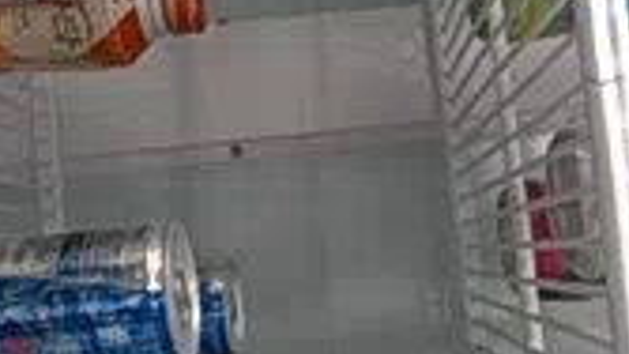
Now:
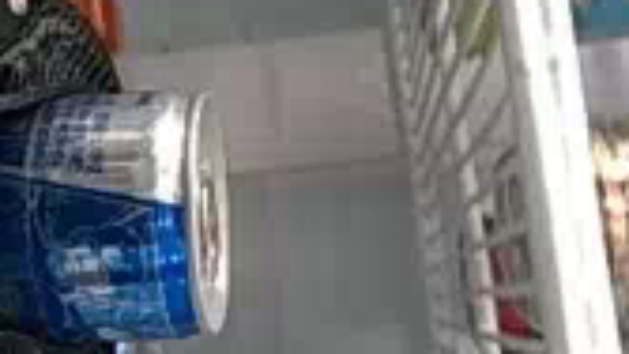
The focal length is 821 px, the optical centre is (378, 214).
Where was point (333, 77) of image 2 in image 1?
[376, 49]
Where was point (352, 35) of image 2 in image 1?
[394, 11]
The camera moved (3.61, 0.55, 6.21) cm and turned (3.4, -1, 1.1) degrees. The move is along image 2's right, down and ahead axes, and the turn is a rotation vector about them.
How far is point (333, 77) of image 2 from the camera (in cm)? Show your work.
Match in image 1: (376, 49)
Lens distortion: small
With the camera's turn undone = (376, 49) rotated by (-3.4, 1, -1.1) degrees = (388, 99)
Parallax in x = 388 - 333 = 55 px
Pixels from centre = 388 - 378 = 10 px
Depth = (focal length * move right - pixels from centre * move ahead) / parallax = (821 * 3.61 - 10 * 6.21) / 55 = (2963.81 - 62.1) / 55 = 2901.71 / 55 = 52.8 cm
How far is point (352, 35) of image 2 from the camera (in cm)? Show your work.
Match in image 1: (394, 11)
Lens distortion: small
With the camera's turn undone = (394, 11) rotated by (-3.4, 1, -1.1) degrees = (405, 62)
Parallax in x = 405 - 352 = 53 px
Pixels from centre = 405 - 378 = 27 px
Depth = (focal length * move right - pixels from centre * move ahead) / parallax = (821 * 3.61 - 27 * 6.21) / 53 = (2963.81 - 167.67) / 53 = 2796.14 / 53 = 52.8 cm
